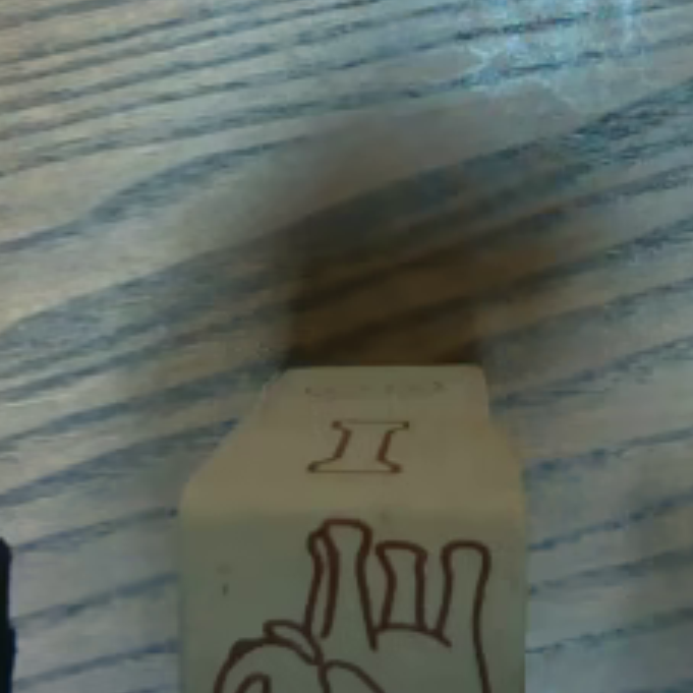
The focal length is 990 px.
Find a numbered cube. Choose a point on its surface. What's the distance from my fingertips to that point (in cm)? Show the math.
Where the fingertips would meet: at (398, 585), depth ≈ 9.5 cm
Numbered cube: at (352, 511), depth ≈ 8.6 cm
Forward = object depth - fingertip depth = 8.6 - 9.5 = -0.9 cm
Right of the fingertips ≈ -0.4 cm
Down from the fingertips ≈ -1.0 cm
Total distance = √(forward² + right² + down²) = √((-0.9)² + (-0.4)² + (-1.0)²) = 1.4 cm
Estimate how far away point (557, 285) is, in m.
0.143
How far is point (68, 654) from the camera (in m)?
0.150
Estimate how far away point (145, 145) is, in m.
0.146
